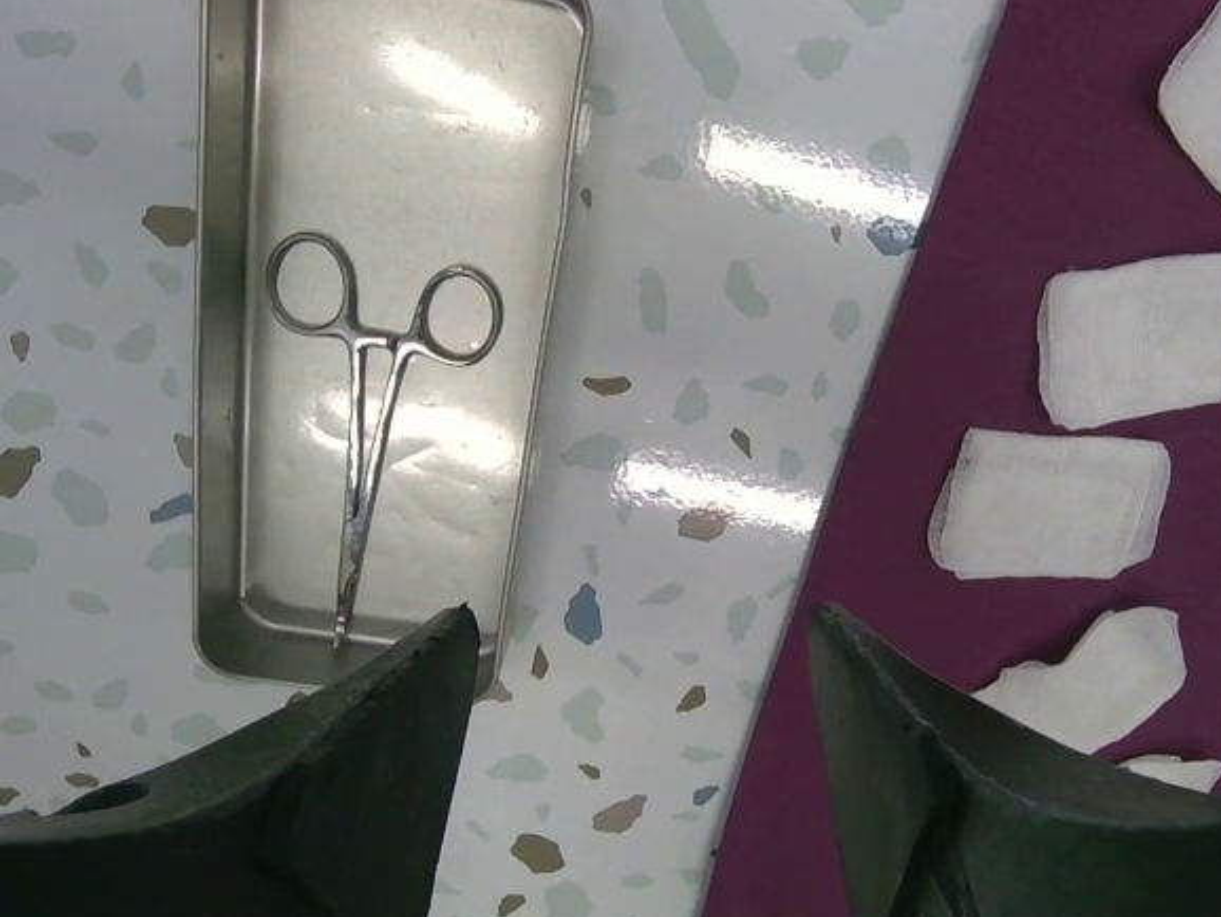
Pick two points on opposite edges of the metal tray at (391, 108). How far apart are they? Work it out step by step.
Physical span ≈ 9.8 cm
Opposite edges: (200, 320), (546, 328)
Span in pixels = √((546 − 200)² + (328 − 320)²) = 346 px
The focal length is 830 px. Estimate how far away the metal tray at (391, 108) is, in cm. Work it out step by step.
Depth = focal length × physical span ÷ span in pixels = 830 × 9.8 ÷ 346 = 23.5 cm
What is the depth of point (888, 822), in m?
0.10
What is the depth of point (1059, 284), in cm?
24.5
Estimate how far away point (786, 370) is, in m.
0.25
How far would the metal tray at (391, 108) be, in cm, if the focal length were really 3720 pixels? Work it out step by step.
Depth = focal length × physical span ÷ span in pixels = 3720 × 9.8 ÷ 346 = 105.4 cm
